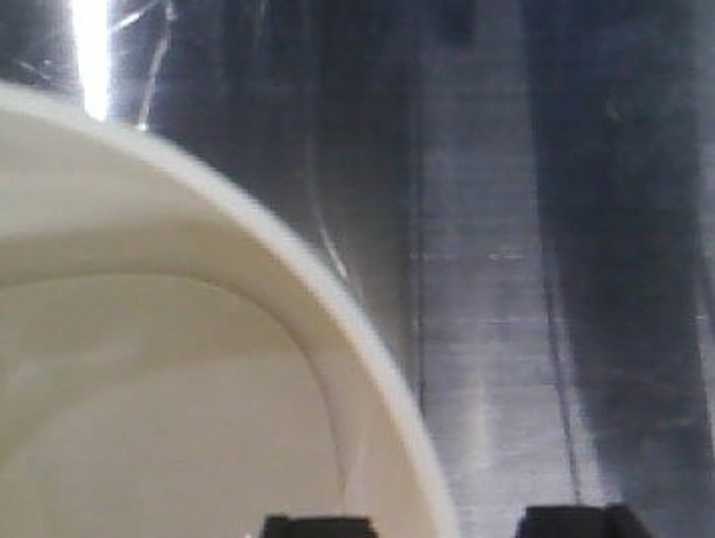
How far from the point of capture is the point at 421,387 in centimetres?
20.2

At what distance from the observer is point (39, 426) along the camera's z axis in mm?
196

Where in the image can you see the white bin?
[45, 468]

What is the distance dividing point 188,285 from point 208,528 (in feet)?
0.153

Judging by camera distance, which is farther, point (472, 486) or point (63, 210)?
point (472, 486)

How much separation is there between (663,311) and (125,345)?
0.107 m

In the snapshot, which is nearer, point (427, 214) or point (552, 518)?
point (552, 518)

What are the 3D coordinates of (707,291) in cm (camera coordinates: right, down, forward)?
(7.2, 0.4, 20.0)

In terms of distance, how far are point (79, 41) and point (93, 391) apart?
6.9 cm

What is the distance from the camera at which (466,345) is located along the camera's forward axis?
0.202m

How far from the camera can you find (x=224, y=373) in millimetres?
192

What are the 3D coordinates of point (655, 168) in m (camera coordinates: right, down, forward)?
(0.061, -0.021, 0.201)

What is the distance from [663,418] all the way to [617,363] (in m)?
0.015

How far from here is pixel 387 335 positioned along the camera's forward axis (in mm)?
201

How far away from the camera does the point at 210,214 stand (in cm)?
17.0

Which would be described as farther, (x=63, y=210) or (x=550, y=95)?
(x=550, y=95)

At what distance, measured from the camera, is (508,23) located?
0.662 feet

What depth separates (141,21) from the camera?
205 mm
